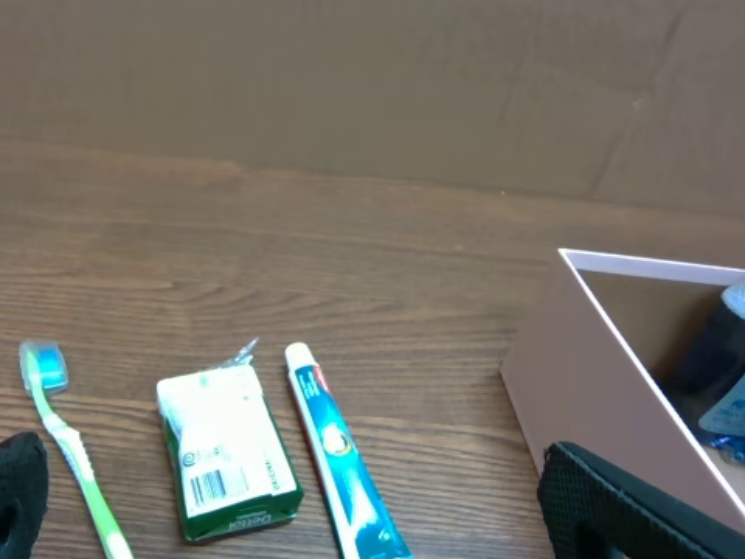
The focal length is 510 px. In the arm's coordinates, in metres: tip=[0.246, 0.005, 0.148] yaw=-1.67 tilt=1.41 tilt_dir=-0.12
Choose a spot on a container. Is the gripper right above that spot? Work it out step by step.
Container: pixel (578, 406)
Spot straight below the gripper: below the picture
Gap right in the picture ≈ 0.155 m
Gap up in the picture ≈ 0.114 m
Picture right, in the arm's axes = (cos(yaw), sin(yaw)) = (cos(-1.67), sin(-1.67)) = (-0.099, -0.995)
Picture up, in the arm's axes = (-sin(yaw), cos(yaw)) = (0.995, -0.099)
Move = gap right × picture right + gap up × picture up = 0.155 × (-0.099, -0.995) + 0.114 × (0.995, -0.099) = (0.098, -0.166) m
Target = tip + move = (0.246, 0.005) + (0.098, -0.166) = (0.344, -0.161) m
Length of the move = √(0.098² + (-0.166)²) = 0.193 m
Lined up (within 0.02 m)? 0.193 ≥ 0.02, so no
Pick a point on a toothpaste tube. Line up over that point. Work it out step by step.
Toothpaste tube: pixel (334, 451)
Spot straight below the gripper: below the picture
Gap right in the picture ≈ 0.037 m
Gap up in the picture ≈ 0.108 m
Picture right, in the arm's axes = (cos(yaw), sin(yaw)) = (cos(-1.67), sin(-1.67)) = (-0.099, -0.995)
Picture up, in the arm's axes = (-sin(yaw), cos(yaw)) = (0.995, -0.099)
Move = gap right × picture right + gap up × picture up = 0.037 × (-0.099, -0.995) + 0.108 × (0.995, -0.099) = (0.104, -0.048) m
Target = tip + move = (0.246, 0.005) + (0.104, -0.048) = (0.350, -0.043) m
Length of the move = √(0.104² + (-0.048)²) = 0.115 m
Lined up to begin with (within 0.02 m)? 0.115 ≥ 0.02, so no
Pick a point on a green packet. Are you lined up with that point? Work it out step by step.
Green packet: pixel (227, 457)
Spot straight below the gripper: below the picture
Gap right in the picture ≈ -0.018 m
Gap up in the picture ≈ 0.092 m
Picture right, in the arm's axes = (cos(yaw), sin(yaw)) = (cos(-1.67), sin(-1.67)) = (-0.099, -0.995)
Picture up, in the arm's axes = (-sin(yaw), cos(yaw)) = (0.995, -0.099)
Move = gap right × picture right + gap up × picture up = -0.018 × (-0.099, -0.995) + 0.092 × (0.995, -0.099) = (0.093, 0.009) m
Target = tip + move = (0.246, 0.005) + (0.093, 0.009) = (0.339, 0.014) m
Length of the move = √(0.093² + 0.009²) = 0.093 m
Lined up (within 0.02 m)? 0.093 ≥ 0.02, so no
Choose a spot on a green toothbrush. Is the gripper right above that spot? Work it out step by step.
Green toothbrush: pixel (65, 443)
Spot straight below the gripper: below the picture
Gap right in the picture ≈ -0.103 m
Gap up in the picture ≈ 0.108 m
Picture right, in the arm's axes = (cos(yaw), sin(yaw)) = (cos(-1.67), sin(-1.67)) = (-0.099, -0.995)
Picture up, in the arm's axes = (-sin(yaw), cos(yaw)) = (0.995, -0.099)
Move = gap right × picture right + gap up × picture up = -0.103 × (-0.099, -0.995) + 0.108 × (0.995, -0.099) = (0.118, 0.092) m
Target = tip + move = (0.246, 0.005) + (0.118, 0.092) = (0.364, 0.097) m
Length of the move = √(0.118² + 0.092²) = 0.150 m
Lined up (within 0.02 m)? 0.150 ≥ 0.02, so no
